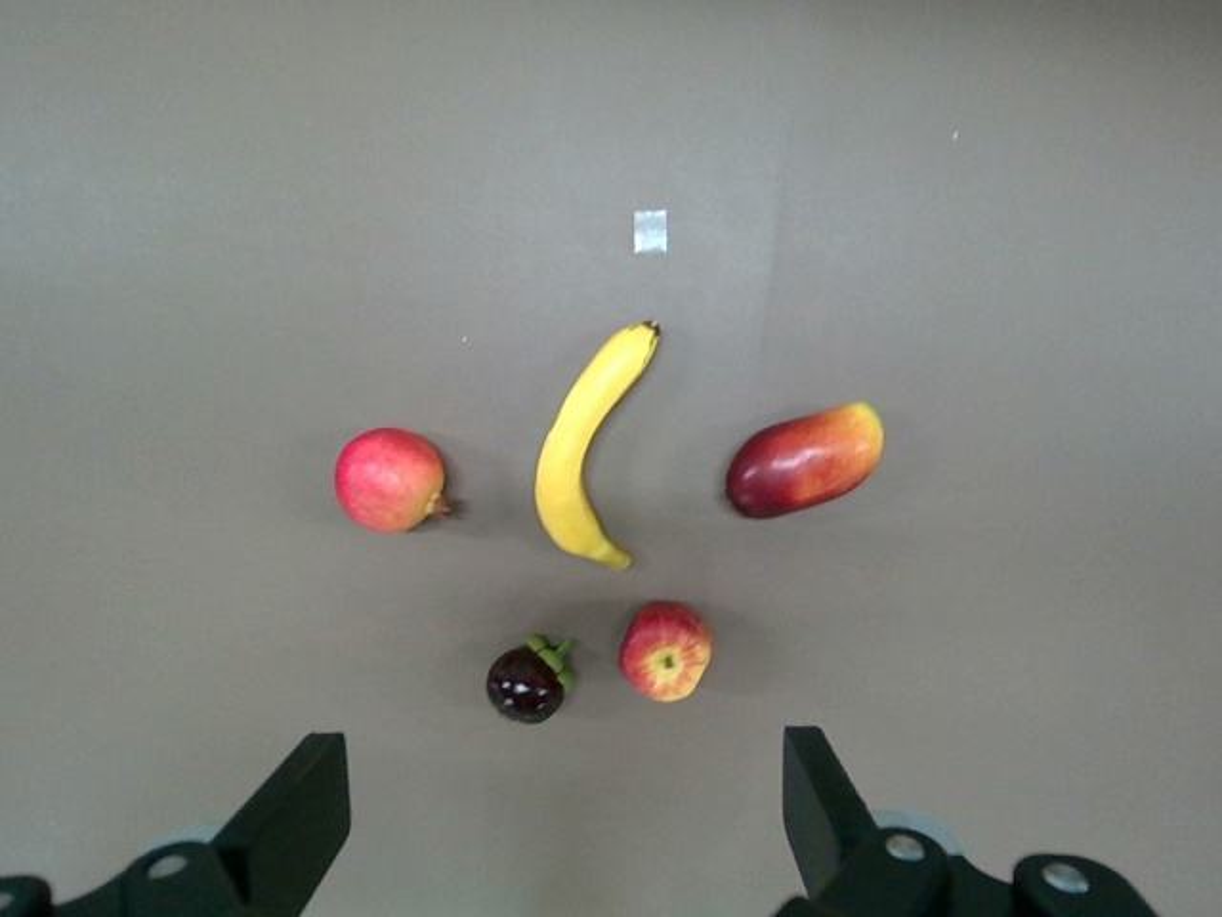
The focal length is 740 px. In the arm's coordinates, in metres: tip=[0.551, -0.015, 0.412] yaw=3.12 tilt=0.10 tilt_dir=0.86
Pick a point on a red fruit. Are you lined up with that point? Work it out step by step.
Red fruit: pixel (388, 472)
Spot straight below the gripper: (638, 457)
Offset right in the picture ≈ -0.174 m
Offset up in the picture ≈ 0.001 m
Picture right, in the arm's axes = (cos(yaw), sin(yaw)) = (cos(3.12), sin(3.12)) = (-1.000, 0.022)
Picture up, in the arm's axes = (-sin(yaw), cos(yaw)) = (-0.022, -1.000)
Move = offset right * picture right + offset up * picture up = -0.174 * (-1.000, 0.022) + 0.001 * (-0.022, -1.000) = (0.174, -0.005) m
Target = tip + move = (0.551, -0.015) + (0.174, -0.005) = (0.725, -0.020) m
Distance to move = sqrt(0.174^2 + (-0.005)^2) = 0.174 m
Lined up (within 0.02 m)? 0.174 >= 0.02, so no
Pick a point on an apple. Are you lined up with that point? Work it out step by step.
Apple: pixel (669, 640)
Spot straight below the gripper: (638, 457)
Offset right in the picture ≈ 0.023 m
Offset up in the picture ≈ -0.126 m
Picture right, in the arm's axes = (cos(yaw), sin(yaw)) = (cos(3.12), sin(3.12)) = (-1.000, 0.022)
Picture up, in the arm's axes = (-sin(yaw), cos(yaw)) = (-0.022, -1.000)
Move = offset right * picture right + offset up * picture up = 0.023 * (-1.000, 0.022) + (-0.126) * (-0.022, -1.000) = (-0.020, 0.127) m
Target = tip + move = (0.551, -0.015) + (-0.020, 0.127) = (0.531, 0.112) m
Distance to move = sqrt((-0.020)^2 + 0.127^2) = 0.129 m
Lined up (within 0.02 m)? 0.129 >= 0.02, so no
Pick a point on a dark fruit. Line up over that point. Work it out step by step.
Dark fruit: pixel (527, 679)
Spot straight below the gripper: (638, 457)
Offset right in the picture ≈ -0.085 m
Offset up in the picture ≈ -0.161 m
Picture right, in the arm's axes = (cos(yaw), sin(yaw)) = (cos(3.12), sin(3.12)) = (-1.000, 0.022)
Picture up, in the arm's axes = (-sin(yaw), cos(yaw)) = (-0.022, -1.000)
Move = offset right * picture right + offset up * picture up = -0.085 * (-1.000, 0.022) + (-0.161) * (-0.022, -1.000) = (0.089, 0.159) m
Target = tip + move = (0.551, -0.015) + (0.089, 0.159) = (0.640, 0.144) m
Distance to move = sqrt(0.089^2 + 0.159^2) = 0.182 m
Lined up already (within 0.02 m)? 0.182 >= 0.02, so no
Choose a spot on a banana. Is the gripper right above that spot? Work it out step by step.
Banana: pixel (566, 514)
Spot straight below the gripper: (638, 457)
Offset right in the picture ≈ -0.054 m
Offset up in the picture ≈ -0.039 m
Picture right, in the arm's axes = (cos(yaw), sin(yaw)) = (cos(3.12), sin(3.12)) = (-1.000, 0.022)
Picture up, in the arm's axes = (-sin(yaw), cos(yaw)) = (-0.022, -1.000)
Move = offset right * picture right + offset up * picture up = -0.054 * (-1.000, 0.022) + (-0.039) * (-0.022, -1.000) = (0.055, 0.038) m
Target = tip + move = (0.551, -0.015) + (0.055, 0.038) = (0.606, 0.023) m
Distance to move = sqrt(0.055^2 + 0.038^2) = 0.067 m
Lined up (within 0.02 m)? 0.067 >= 0.02, so no
